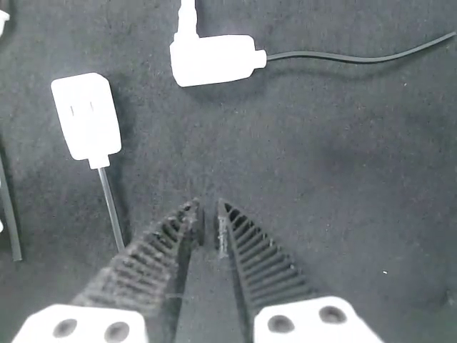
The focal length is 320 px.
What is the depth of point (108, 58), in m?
0.210
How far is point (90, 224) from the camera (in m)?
0.221
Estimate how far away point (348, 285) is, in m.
0.229
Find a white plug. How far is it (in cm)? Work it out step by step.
Location: (229, 57)
Edge pixels: (170, 44), (249, 36)
Size in the image = sqrt((249 - 170)**2 + (44 - 36)**2) = 79 px
Real size ~ 4.7 cm
Depth = focal length * real size / size in the image = 320 * 4.7 / 79 = 19.0 cm
